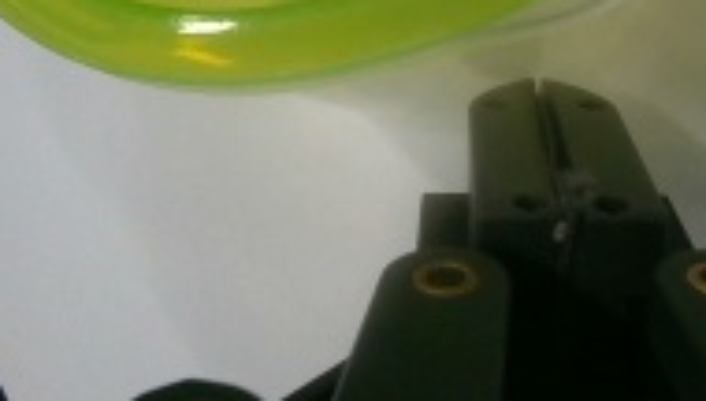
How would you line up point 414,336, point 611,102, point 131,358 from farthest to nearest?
point 131,358
point 611,102
point 414,336

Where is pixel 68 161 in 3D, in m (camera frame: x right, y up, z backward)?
(-0.054, 0.008, -0.163)

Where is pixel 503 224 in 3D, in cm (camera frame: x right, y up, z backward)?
(1.5, -0.2, -7.7)

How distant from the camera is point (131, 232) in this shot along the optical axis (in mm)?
152

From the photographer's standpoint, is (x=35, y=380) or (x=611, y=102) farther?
(x=35, y=380)

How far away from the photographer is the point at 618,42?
0.105 m

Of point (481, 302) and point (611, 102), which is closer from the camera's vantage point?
point (481, 302)

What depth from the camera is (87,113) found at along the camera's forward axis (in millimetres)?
164

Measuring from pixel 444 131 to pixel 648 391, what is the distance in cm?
5.3

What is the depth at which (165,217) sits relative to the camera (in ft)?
0.493

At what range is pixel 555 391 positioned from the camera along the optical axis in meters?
0.080

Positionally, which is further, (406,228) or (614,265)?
(406,228)

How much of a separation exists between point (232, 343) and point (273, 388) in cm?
1.3

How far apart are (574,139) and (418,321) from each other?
3.2cm

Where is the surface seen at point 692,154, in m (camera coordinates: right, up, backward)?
(0.041, 0.005, -0.093)

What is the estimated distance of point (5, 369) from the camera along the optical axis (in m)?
0.156

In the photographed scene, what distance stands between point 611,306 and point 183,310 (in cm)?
8.6

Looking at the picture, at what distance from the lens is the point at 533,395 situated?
0.264 ft

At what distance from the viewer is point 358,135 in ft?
0.447

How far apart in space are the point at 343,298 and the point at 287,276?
0.040 feet

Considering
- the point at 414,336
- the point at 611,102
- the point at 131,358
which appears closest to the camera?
the point at 414,336

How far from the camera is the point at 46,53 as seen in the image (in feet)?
0.568

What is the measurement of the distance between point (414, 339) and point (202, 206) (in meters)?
0.088
